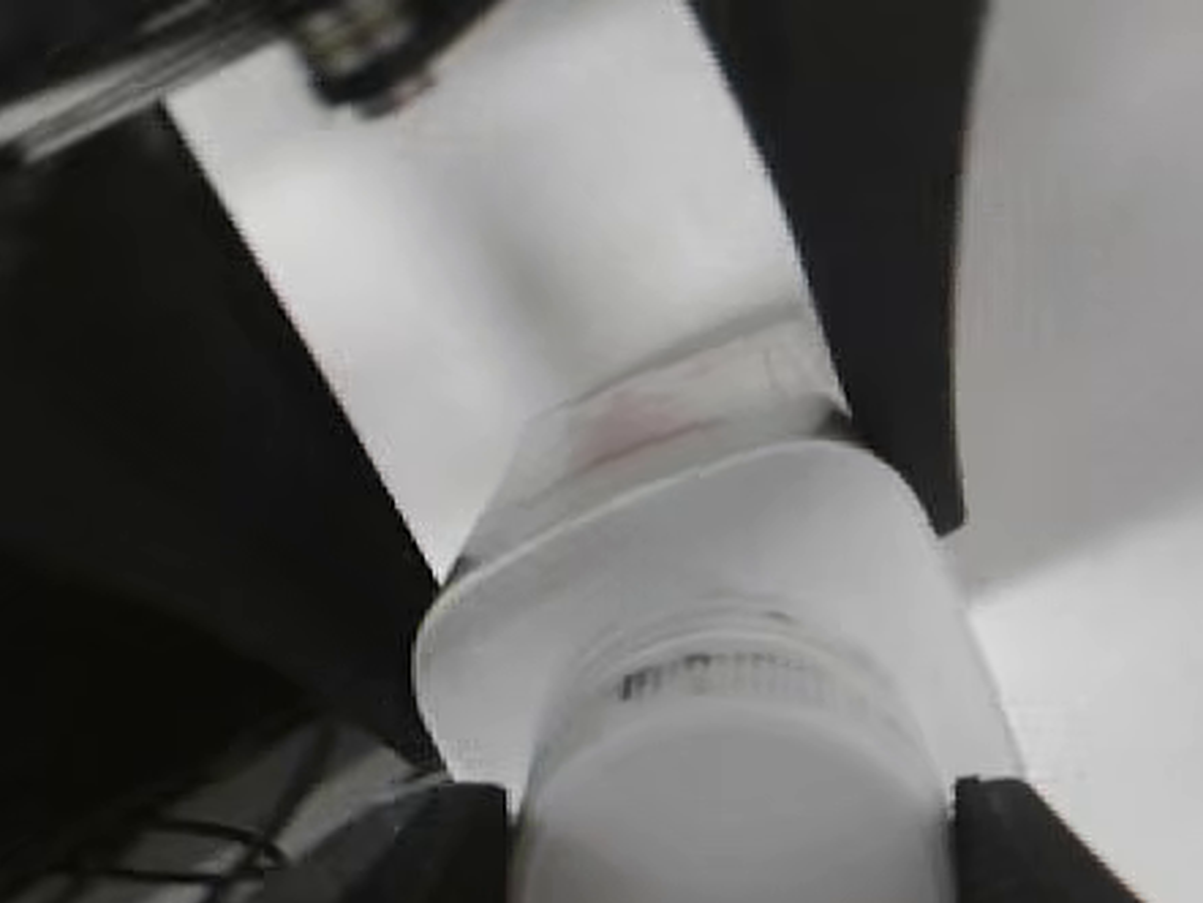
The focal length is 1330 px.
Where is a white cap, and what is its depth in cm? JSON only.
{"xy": [733, 898], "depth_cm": 11.4}
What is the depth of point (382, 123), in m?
0.215
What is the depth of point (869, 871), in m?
0.112
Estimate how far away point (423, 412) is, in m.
0.230
